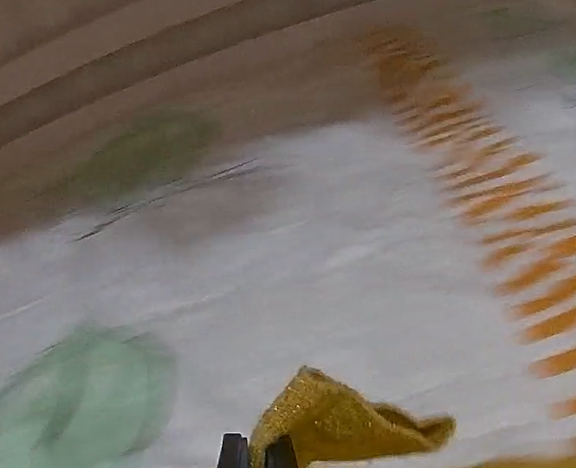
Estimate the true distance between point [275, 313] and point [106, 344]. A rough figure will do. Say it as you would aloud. One hundred sixty-two millimetres.
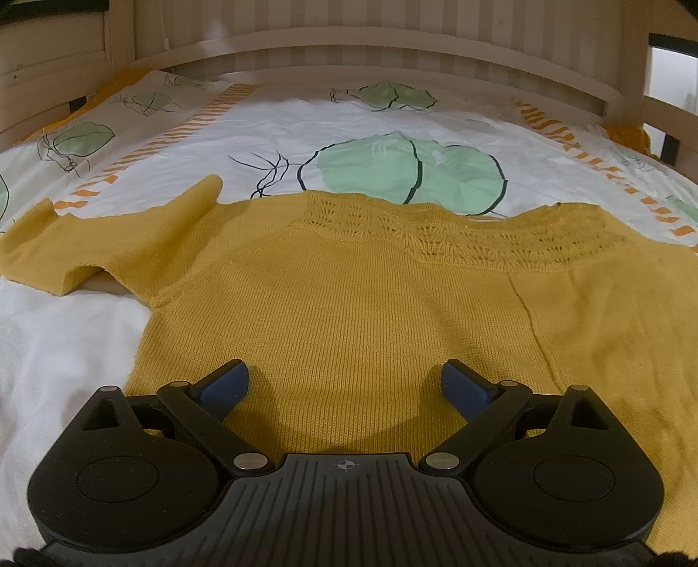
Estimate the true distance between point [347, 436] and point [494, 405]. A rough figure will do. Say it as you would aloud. Fifty millimetres.
